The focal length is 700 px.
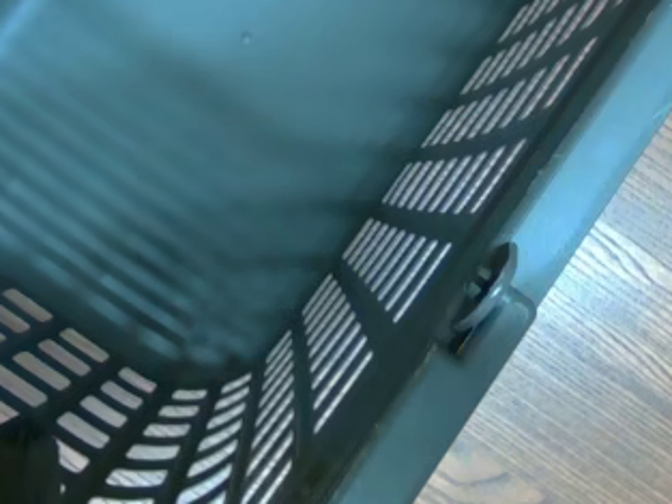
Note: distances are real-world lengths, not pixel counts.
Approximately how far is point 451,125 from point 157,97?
0.178 m

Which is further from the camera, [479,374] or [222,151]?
[222,151]

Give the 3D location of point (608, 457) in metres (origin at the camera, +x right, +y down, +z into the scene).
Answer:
(0.172, 0.130, 0.430)

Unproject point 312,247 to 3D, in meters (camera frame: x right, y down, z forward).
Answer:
(-0.013, -0.003, 0.422)

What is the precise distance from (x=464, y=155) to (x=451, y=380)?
0.141 metres

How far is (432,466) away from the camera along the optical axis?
16.3 centimetres

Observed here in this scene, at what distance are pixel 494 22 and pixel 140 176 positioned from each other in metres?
0.232

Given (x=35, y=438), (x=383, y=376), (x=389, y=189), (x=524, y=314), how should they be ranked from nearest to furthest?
(x=35, y=438) < (x=524, y=314) < (x=383, y=376) < (x=389, y=189)

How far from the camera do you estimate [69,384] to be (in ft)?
1.220

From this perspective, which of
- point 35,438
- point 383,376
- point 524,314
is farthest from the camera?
point 383,376

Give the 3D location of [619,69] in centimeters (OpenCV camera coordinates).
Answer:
(7.4, -4.7, 17.2)

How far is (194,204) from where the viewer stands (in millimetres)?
422

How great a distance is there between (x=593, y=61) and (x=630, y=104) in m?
0.021

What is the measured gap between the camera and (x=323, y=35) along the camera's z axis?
0.417m

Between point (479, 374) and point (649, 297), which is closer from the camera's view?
point (479, 374)

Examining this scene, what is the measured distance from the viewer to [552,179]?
170mm

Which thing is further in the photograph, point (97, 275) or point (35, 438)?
point (97, 275)

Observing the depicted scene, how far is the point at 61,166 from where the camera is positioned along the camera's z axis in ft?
1.385

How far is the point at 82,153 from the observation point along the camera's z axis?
422 millimetres

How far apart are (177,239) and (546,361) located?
0.237 m

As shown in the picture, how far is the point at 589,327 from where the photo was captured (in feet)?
1.403

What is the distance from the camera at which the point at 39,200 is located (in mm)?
423
